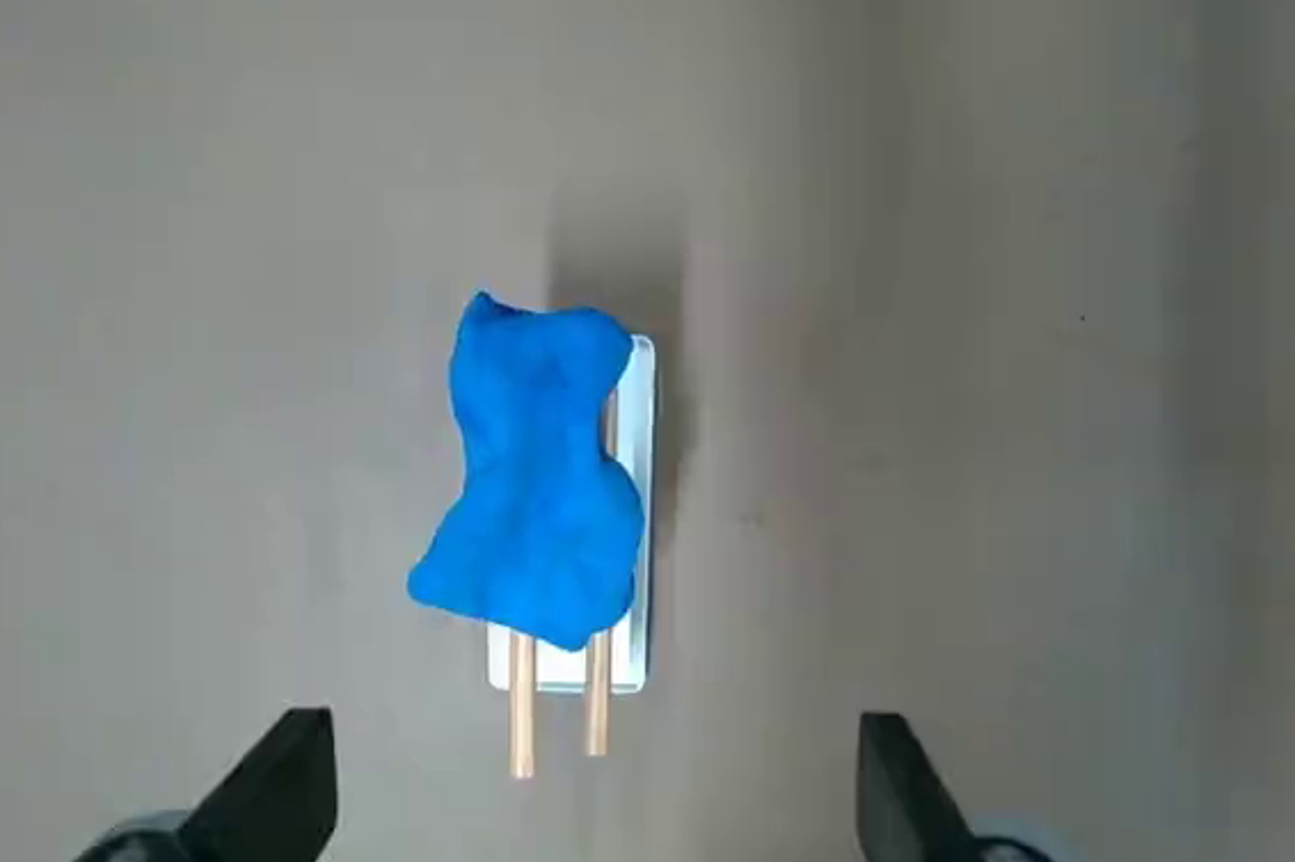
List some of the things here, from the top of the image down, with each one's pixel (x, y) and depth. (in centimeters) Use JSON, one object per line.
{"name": "blue cloth", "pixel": [543, 536], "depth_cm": 42.3}
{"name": "wooden chopstick", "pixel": [522, 648], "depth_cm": 48.5}
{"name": "wooden chopstick", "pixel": [598, 657], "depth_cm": 52.4}
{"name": "white rectangular tray", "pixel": [559, 671], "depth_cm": 56.1}

